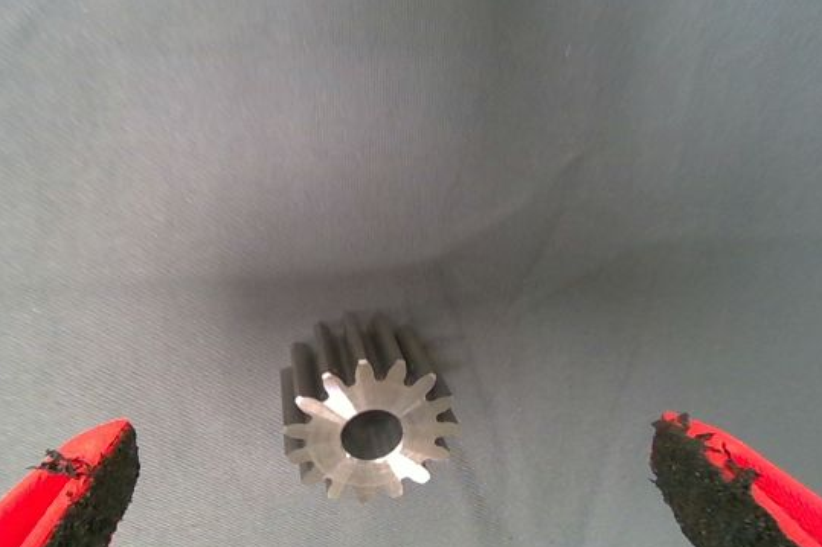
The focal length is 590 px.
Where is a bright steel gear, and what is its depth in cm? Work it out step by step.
Position in the image: (368, 416)
Edges: (283, 409), (449, 404)
Span in pixels = sqrt((449 - 283)^2 + (409 - 404)^2) = 166 px
Physical span ≈ 4.1 cm
Depth = focal length * physical span / span in pixels = 590 * 4.1 / 166 = 14.6 cm
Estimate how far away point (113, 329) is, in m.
0.152
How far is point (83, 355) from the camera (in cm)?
15.3
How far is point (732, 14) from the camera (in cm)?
14.3
